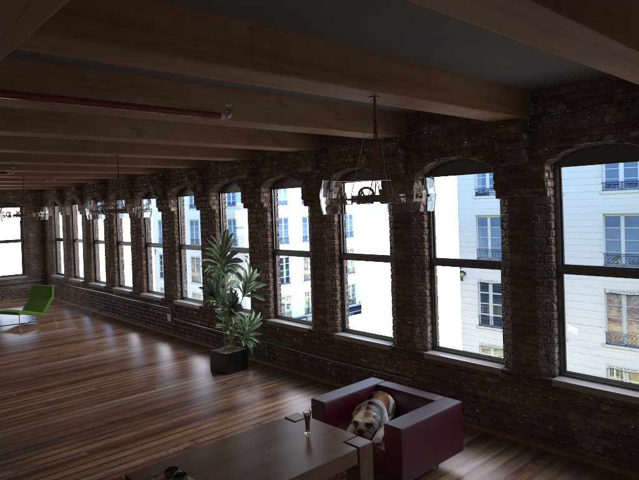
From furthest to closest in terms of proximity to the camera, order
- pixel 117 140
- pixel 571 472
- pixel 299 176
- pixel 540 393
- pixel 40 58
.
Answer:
pixel 299 176 > pixel 117 140 > pixel 540 393 > pixel 571 472 > pixel 40 58

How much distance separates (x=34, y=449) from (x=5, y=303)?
1137cm

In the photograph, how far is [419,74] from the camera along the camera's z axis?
13.3 ft

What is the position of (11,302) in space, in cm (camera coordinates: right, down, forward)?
(-862, 247, 1548)

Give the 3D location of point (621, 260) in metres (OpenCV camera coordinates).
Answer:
(2.66, 0.40, 4.87)

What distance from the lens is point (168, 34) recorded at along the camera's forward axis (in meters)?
2.70

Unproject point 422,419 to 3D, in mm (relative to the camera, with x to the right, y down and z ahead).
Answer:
(845, 1683, 4552)

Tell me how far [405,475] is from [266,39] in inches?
136

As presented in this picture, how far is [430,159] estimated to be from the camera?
6.04 meters

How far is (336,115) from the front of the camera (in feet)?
18.1

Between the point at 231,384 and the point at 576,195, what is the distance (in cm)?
497

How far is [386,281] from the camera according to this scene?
6.85m

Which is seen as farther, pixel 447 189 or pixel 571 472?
pixel 447 189

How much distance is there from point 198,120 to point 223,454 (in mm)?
2640

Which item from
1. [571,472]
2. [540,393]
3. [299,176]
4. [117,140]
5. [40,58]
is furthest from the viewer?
[299,176]

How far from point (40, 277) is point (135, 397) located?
10.9 m

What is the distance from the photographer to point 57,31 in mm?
2349

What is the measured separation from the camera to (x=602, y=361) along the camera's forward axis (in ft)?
16.4

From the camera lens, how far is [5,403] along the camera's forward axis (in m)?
7.07

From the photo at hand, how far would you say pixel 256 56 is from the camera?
305 cm

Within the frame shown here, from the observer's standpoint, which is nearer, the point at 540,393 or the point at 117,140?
the point at 540,393

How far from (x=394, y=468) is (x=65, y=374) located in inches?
232

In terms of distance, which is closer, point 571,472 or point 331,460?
point 331,460
